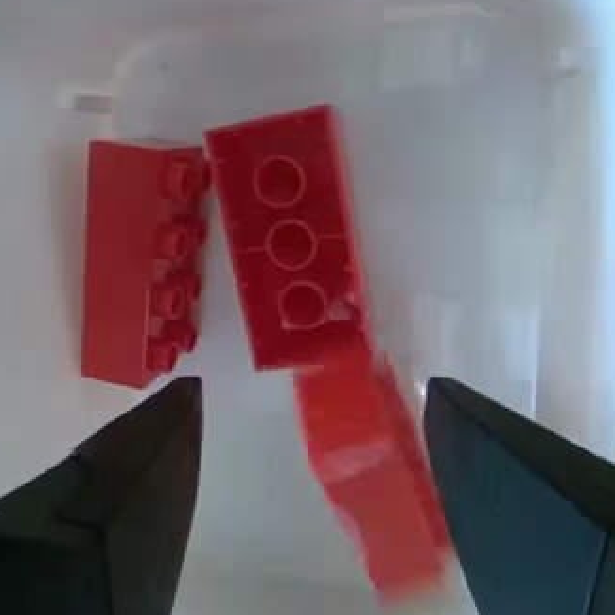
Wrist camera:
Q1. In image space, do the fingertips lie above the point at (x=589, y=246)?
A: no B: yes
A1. A: no

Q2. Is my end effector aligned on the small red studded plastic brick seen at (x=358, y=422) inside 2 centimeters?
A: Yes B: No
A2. B: No

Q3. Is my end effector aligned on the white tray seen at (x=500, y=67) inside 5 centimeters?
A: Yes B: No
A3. B: No

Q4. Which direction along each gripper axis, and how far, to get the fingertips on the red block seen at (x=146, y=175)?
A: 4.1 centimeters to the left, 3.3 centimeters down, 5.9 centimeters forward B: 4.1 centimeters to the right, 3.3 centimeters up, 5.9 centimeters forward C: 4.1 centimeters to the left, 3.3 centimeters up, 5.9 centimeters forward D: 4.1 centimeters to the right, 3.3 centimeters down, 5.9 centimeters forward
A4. C: 4.1 centimeters to the left, 3.3 centimeters up, 5.9 centimeters forward

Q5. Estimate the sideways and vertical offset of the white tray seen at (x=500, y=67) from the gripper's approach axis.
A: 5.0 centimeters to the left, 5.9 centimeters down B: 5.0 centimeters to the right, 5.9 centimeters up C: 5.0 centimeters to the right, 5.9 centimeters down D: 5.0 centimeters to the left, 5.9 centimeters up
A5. B: 5.0 centimeters to the right, 5.9 centimeters up

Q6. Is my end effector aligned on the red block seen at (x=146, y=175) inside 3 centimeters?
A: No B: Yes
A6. A: No

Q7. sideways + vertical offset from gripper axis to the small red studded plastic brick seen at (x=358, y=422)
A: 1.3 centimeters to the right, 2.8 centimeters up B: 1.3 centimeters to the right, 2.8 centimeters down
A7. B: 1.3 centimeters to the right, 2.8 centimeters down

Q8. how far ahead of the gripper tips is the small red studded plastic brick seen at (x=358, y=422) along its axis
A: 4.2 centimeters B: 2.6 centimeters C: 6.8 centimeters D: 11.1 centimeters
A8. A: 4.2 centimeters

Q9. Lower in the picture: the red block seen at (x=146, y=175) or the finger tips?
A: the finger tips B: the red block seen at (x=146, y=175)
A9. A: the finger tips

